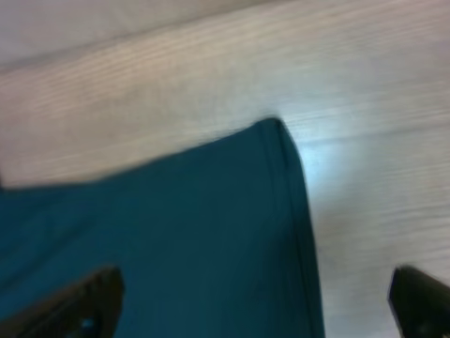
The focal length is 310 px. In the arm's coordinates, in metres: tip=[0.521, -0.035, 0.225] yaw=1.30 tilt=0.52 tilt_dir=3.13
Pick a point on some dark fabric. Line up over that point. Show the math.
Dark fabric: at (195, 220)
Where the gripper would land: (288, 217)
Error right in the picture ≈ -0.105 m
Error up in the picture ≈ -0.005 m
Picture right, in the arm's axes = (cos(yaw), sin(yaw)) = (cos(1.30), sin(1.30)) = (0.267, 0.964)
Picture up, in the arm's axes = (-sin(yaw), cos(yaw)) = (-0.964, 0.267)
Move = error right · picture right + error up · picture up = -0.105 · (0.267, 0.964) + (-0.005) · (-0.964, 0.267) = (-0.023, -0.103) m
New position = tip + move = (0.521, -0.035) + (-0.023, -0.103) = (0.498, -0.138) m
Length of the move = √((-0.023)² + (-0.103)²) = 0.106 m
Lined up before moving (within 0.02 m)? 0.106 ≥ 0.02, so no
